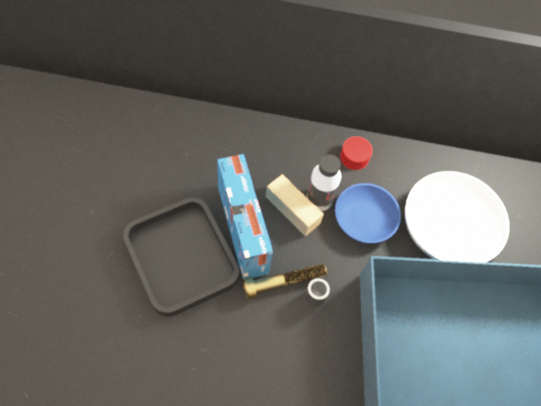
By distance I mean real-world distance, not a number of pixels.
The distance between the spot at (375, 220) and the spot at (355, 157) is 0.11m.
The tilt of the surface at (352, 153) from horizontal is 1 deg.
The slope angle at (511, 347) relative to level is 0 deg.
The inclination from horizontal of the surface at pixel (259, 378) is 0 deg.
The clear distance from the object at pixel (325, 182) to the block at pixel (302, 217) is 0.01m.
